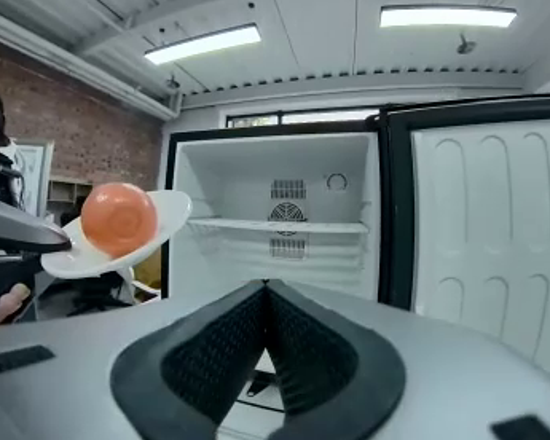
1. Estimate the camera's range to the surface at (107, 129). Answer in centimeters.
265.5 centimeters
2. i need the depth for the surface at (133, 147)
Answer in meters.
3.145 meters
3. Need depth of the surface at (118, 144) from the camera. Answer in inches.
113.4 inches
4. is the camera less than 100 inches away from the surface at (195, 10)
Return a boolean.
True
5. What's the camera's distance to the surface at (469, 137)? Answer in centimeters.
24.6 centimeters
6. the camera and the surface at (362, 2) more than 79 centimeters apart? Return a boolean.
True
